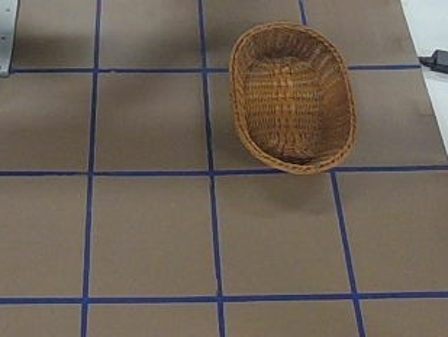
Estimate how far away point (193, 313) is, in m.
0.93
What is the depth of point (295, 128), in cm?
108.6
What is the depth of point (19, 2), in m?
1.27
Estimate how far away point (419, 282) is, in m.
0.95
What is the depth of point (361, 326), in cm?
92.0
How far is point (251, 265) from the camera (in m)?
0.97
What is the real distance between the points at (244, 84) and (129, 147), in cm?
27.6
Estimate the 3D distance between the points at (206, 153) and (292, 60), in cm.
29.0
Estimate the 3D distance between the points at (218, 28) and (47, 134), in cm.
45.8
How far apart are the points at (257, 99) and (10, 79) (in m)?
0.54
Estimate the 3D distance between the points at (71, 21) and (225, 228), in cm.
58.9
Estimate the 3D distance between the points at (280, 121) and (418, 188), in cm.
29.0
